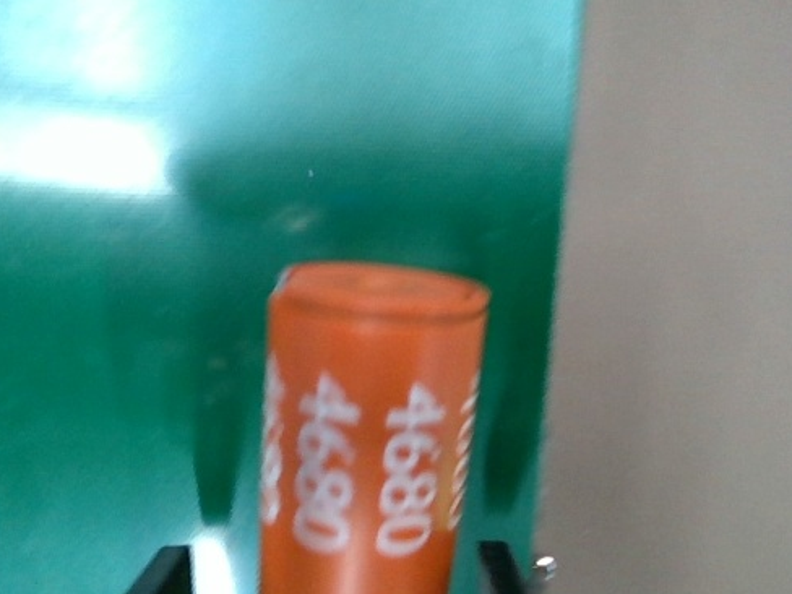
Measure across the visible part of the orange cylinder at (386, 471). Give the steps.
True size: about 4.2 cm
Edges: (264, 458), (462, 480)
Size in pixels = sqrt((462 - 264)^2 + (480 - 458)^2) = 199 px
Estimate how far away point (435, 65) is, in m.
0.139
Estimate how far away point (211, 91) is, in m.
0.138
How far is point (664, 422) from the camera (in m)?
0.240
